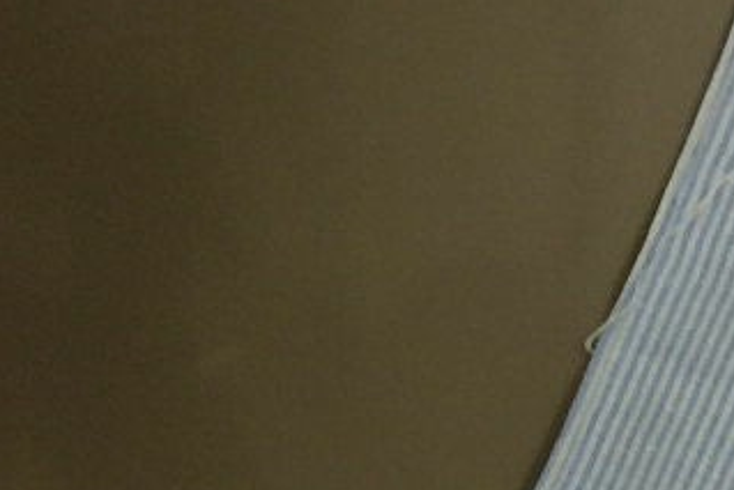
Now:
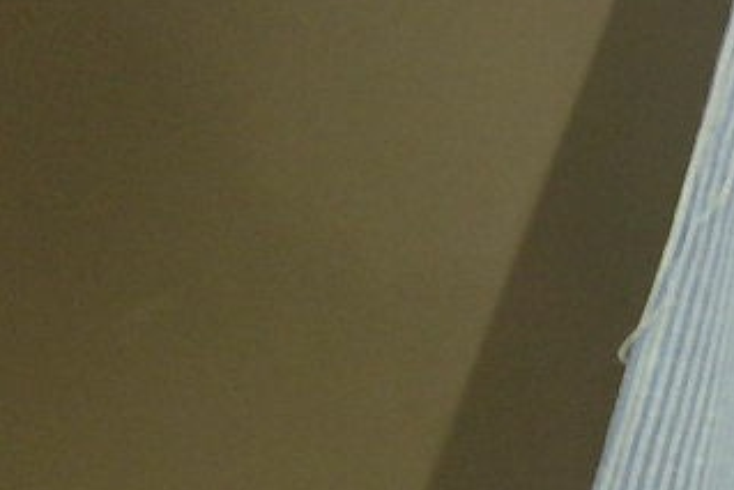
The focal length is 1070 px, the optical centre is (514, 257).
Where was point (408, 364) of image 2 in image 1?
[487, 411]
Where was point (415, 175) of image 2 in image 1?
[493, 209]
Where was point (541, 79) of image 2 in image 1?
[627, 104]
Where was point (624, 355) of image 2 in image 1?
moved
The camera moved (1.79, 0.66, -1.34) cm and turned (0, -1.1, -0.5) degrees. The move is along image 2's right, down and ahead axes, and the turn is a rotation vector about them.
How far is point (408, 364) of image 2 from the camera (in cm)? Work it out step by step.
Same point in image 1: (487, 411)
Lens distortion: small
Corrected for the turn = (487, 411) rotated by (0, 1.1, 0.5) degrees = (506, 411)
Shift in x = 506 - 408 = 98 px
Pixels from centre = 506 - 514 = -8 px
Depth = (focal length · move right - pixels from centre · move ahead) / shift = (1070 · 1.79 - (-8) · (-1.34)) / 98 = (1915.3 - 10.72) / 98 = 1904.58 / 98 = 19.4 cm
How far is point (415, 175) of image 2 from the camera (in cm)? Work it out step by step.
Same point in image 1: (493, 209)
Lens distortion: small
Corrected for the turn = (493, 209) rotated by (0, 1.1, 0.5) degrees = (514, 209)
Shift in x = 514 - 415 = 99 px
Pixels from centre = 514 - 514 = 0 px
Depth = (focal length · move right - pixels from centre · move ahead) / shift = (1070 · 1.79 - 0 · (-1.34)) / 99 = (1915.3 - 0) / 99 = 1915.3 / 99 = 19.3 cm
